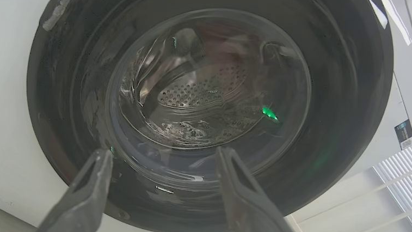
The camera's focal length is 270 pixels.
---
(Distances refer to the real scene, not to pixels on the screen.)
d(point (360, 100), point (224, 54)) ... 20 cm
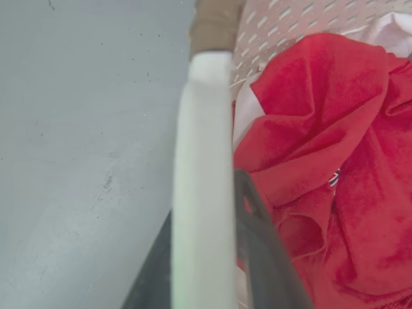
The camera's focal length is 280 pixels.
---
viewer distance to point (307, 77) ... 16 cm
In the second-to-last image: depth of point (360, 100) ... 40 cm
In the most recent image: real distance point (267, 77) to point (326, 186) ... 7 cm
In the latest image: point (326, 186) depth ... 15 cm
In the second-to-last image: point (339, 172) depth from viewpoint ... 45 cm
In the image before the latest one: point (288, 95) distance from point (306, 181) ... 15 cm
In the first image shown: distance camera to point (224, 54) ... 41 cm
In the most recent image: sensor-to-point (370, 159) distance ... 15 cm
